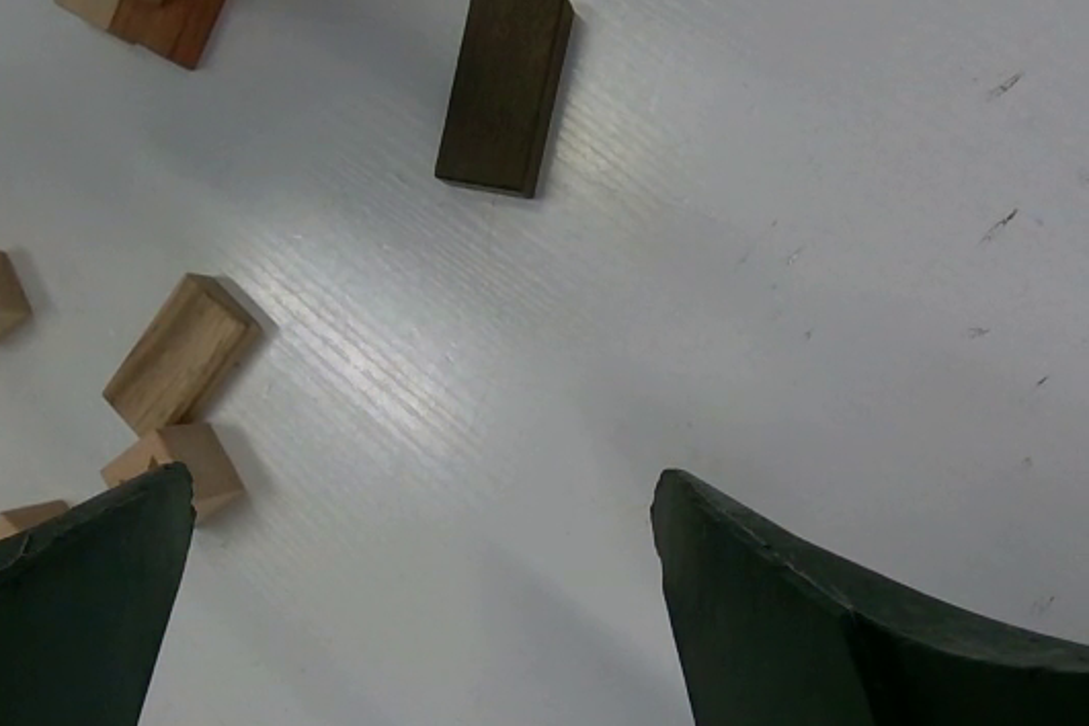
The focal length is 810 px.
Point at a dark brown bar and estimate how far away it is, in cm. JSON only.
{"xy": [505, 62], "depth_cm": 24.2}
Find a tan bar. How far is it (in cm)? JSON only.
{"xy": [175, 351], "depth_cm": 28.6}
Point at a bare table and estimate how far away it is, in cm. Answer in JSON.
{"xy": [417, 493], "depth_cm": 27.3}
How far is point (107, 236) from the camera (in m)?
0.312
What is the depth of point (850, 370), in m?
0.227
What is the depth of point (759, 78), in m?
0.232
